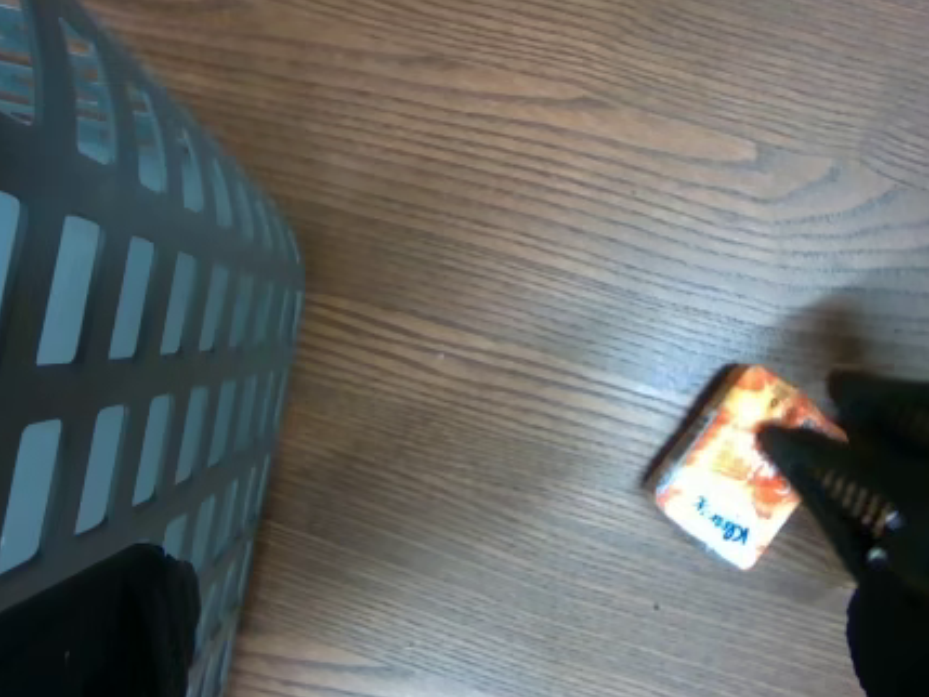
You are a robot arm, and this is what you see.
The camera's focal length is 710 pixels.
Vertically, in the gripper's view, how far is the black slotted basket seen at <63, 260> from the jaws' center line? (in cm) Roughly is fine. Estimate: 3 centimeters up.
What's the remaining forward stroke to the black slotted basket seen at <63, 260>? (in cm) Roughly is fine. 4 centimeters.
